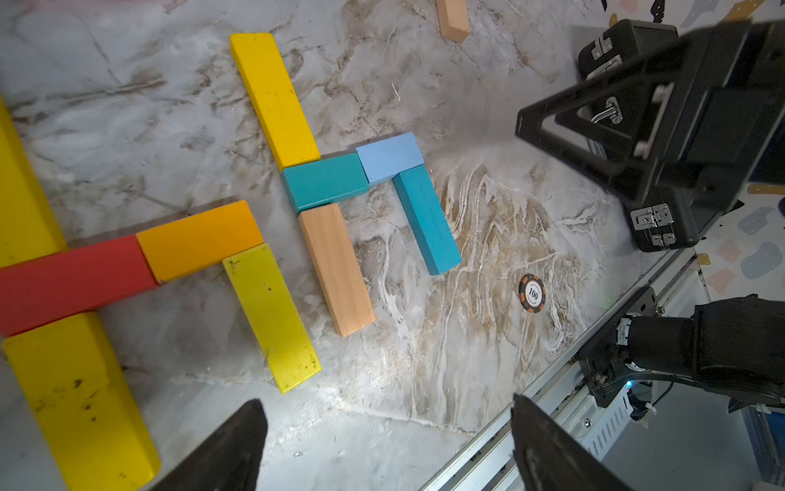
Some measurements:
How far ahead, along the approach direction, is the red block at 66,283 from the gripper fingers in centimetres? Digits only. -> 5.6
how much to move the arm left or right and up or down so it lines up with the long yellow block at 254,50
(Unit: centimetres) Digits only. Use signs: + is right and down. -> -9.3, -12.1
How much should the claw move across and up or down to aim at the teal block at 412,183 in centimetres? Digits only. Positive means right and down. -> 2.2, -3.2
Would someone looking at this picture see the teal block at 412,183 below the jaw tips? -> no
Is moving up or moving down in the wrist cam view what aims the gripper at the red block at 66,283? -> up
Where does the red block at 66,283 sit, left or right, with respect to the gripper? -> left
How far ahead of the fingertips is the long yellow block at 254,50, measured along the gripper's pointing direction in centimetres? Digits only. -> 17.2
